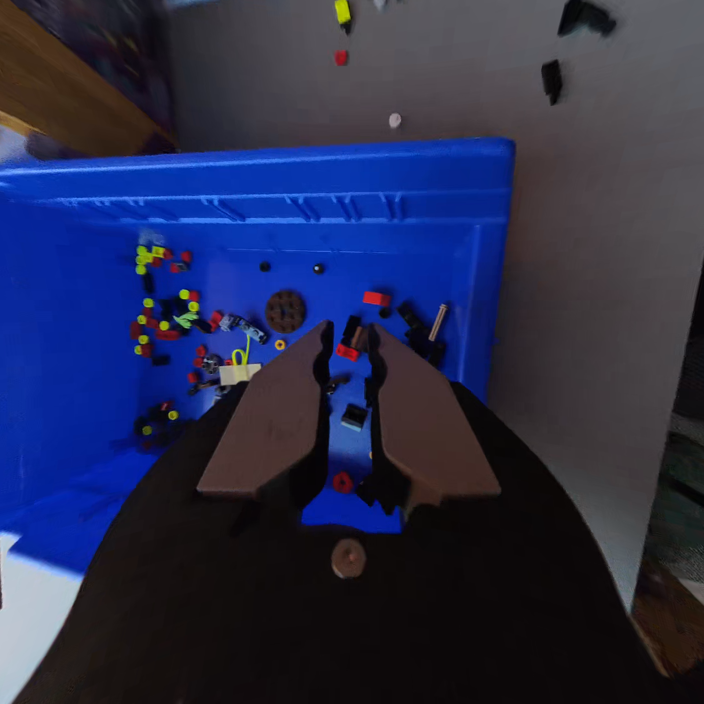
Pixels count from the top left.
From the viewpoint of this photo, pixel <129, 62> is 20 cm away.
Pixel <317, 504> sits 22 cm from the camera.
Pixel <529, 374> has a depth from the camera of 20 cm.
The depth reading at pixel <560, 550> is 5 cm.
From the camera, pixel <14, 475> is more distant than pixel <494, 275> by 4 cm.
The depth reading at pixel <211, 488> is 6 cm.
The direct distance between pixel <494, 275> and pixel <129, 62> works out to 28 cm.
